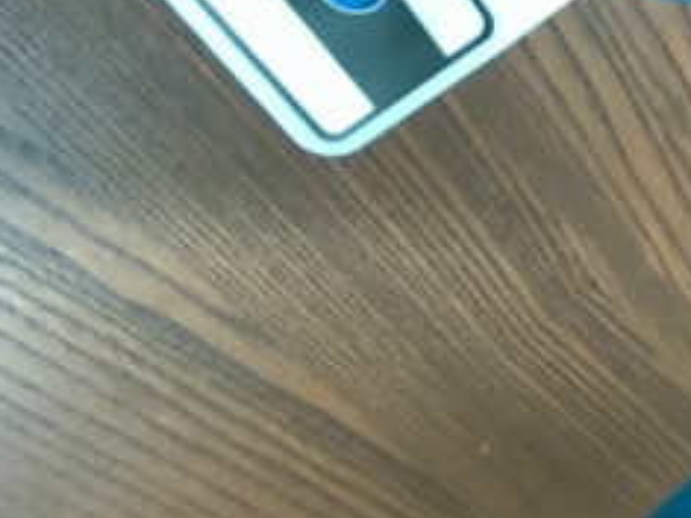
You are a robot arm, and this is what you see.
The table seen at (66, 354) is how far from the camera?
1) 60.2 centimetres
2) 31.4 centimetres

2)

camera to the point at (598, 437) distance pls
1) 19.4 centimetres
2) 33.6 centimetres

2)

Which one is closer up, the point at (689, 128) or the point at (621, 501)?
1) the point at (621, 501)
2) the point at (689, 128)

2)

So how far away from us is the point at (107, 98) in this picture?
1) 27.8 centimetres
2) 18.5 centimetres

1)

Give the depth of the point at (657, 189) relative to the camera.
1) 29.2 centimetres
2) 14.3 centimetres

1)

